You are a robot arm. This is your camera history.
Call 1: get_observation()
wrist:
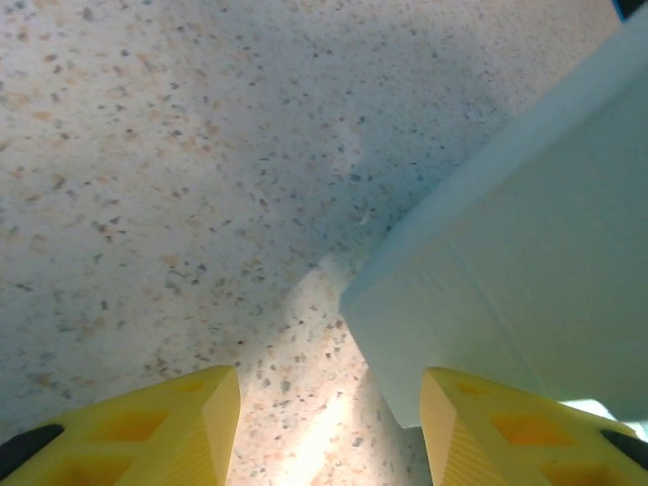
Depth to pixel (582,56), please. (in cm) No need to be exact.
Roughly 35 centimetres.
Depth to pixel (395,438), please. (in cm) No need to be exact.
Roughly 15 centimetres.
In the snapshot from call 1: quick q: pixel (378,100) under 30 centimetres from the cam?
Yes.
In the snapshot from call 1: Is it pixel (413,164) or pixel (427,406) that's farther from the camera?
Pixel (413,164).
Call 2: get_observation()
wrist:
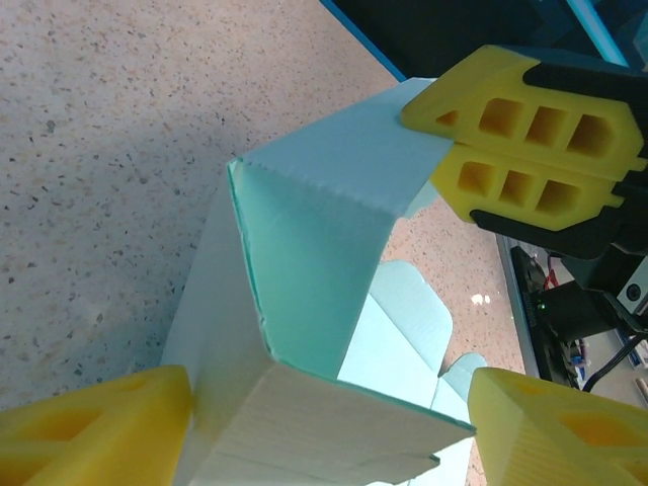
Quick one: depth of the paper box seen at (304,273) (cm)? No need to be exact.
Roughly 8 centimetres.
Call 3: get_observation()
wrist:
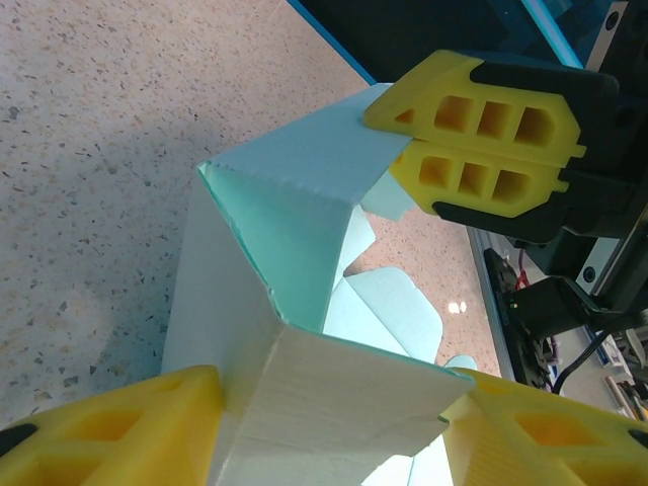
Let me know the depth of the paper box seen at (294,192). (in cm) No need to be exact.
Roughly 9 centimetres.
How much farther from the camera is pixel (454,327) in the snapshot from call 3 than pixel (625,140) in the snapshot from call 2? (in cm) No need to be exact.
26 centimetres.
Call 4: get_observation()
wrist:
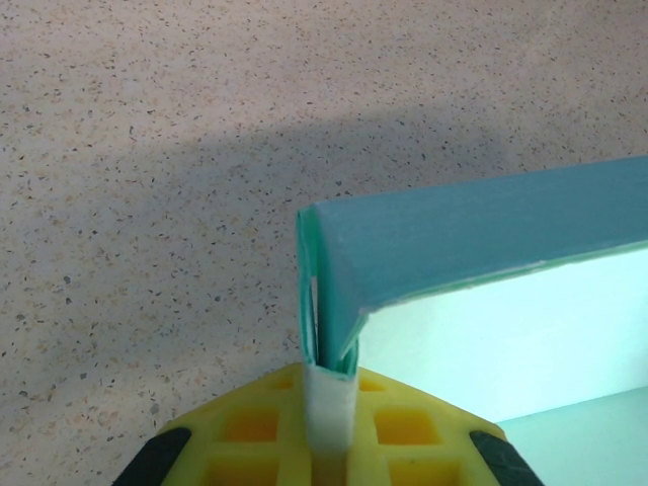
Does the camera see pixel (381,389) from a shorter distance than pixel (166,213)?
Yes.
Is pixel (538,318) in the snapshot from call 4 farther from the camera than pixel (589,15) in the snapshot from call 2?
No.
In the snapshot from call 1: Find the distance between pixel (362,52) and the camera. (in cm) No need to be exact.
Roughly 18 centimetres.
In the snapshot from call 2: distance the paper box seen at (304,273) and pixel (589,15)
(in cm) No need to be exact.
Roughly 62 centimetres.
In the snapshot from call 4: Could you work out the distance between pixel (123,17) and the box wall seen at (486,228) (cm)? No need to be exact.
Roughly 33 centimetres.
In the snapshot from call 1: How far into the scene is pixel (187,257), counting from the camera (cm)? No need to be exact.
Roughly 11 centimetres.
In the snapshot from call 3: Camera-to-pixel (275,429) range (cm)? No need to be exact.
Roughly 8 centimetres.
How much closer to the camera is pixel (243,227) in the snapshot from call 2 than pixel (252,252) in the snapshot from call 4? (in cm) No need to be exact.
15 centimetres.
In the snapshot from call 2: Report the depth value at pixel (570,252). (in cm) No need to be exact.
Roughly 12 centimetres.
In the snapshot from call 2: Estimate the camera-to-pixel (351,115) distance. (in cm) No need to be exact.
Roughly 13 centimetres.
